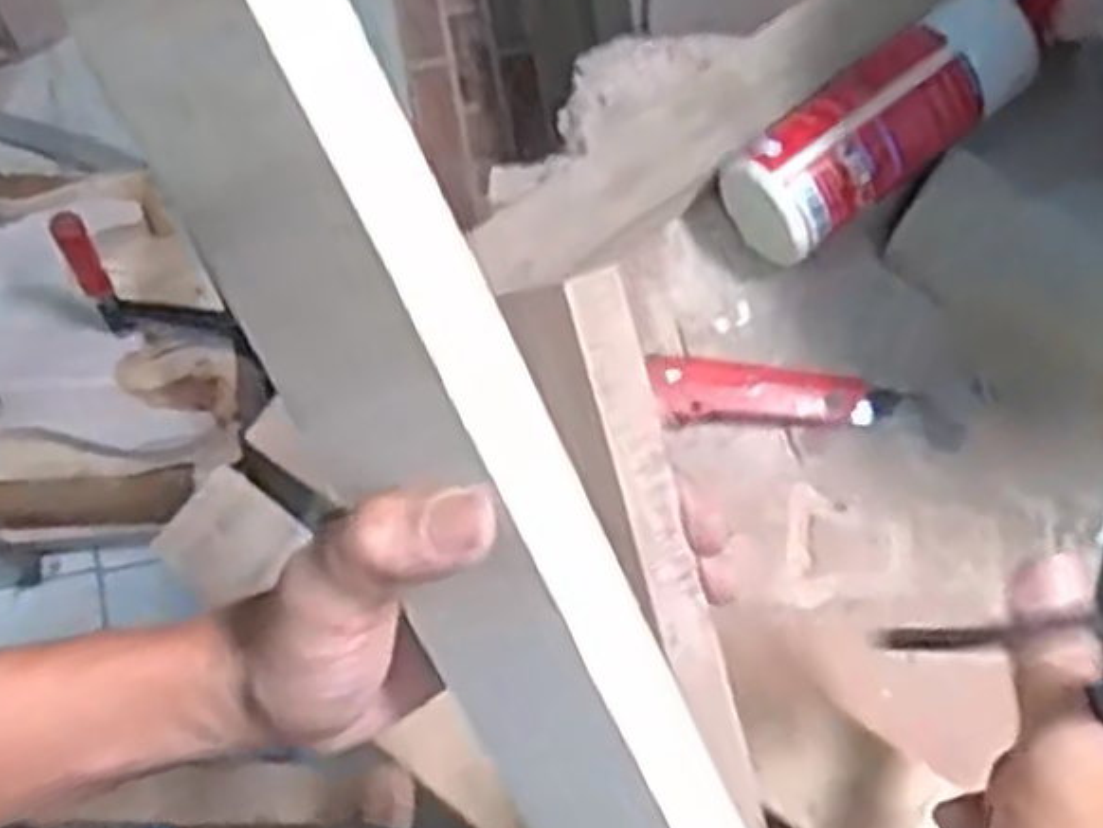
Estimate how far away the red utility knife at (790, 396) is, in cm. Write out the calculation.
Edge pixels: (655, 396), (904, 396)
Actual span parallel to the image plane: about 13.3 cm
Span in the image = 904 - 655 = 249 px
Focal length: about 1380 px
Distance from the camera = focal length * actual span / span in the image = 1380 * 13.3 / 249 = 73.7 cm
